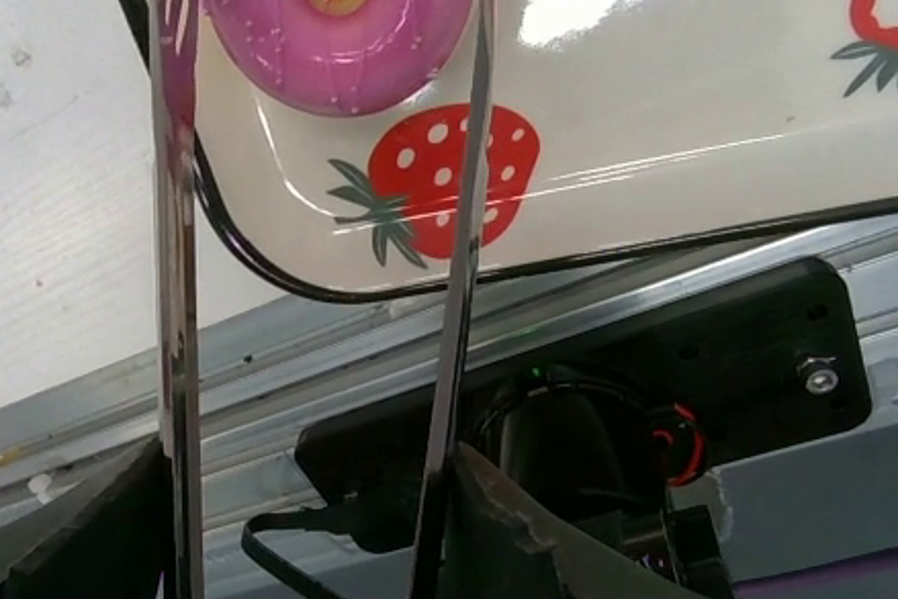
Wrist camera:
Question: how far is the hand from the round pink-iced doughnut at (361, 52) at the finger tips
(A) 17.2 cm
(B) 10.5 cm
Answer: (B)

